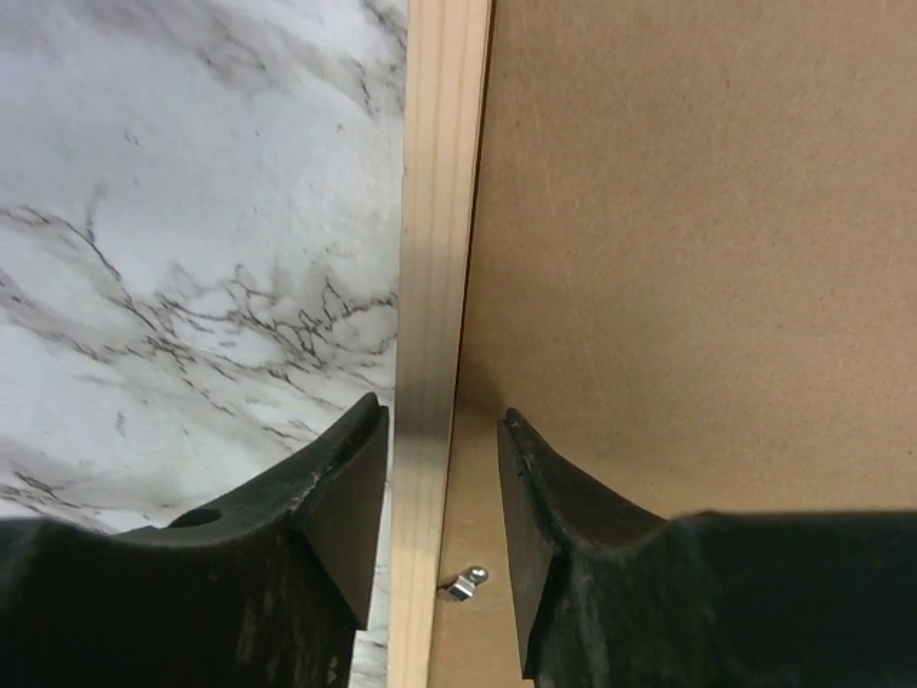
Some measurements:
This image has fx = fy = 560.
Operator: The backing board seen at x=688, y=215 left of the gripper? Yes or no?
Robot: no
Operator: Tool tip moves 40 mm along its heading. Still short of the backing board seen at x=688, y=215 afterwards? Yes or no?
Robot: no
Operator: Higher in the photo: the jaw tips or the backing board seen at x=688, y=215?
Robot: the backing board seen at x=688, y=215
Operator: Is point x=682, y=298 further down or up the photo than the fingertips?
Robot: up
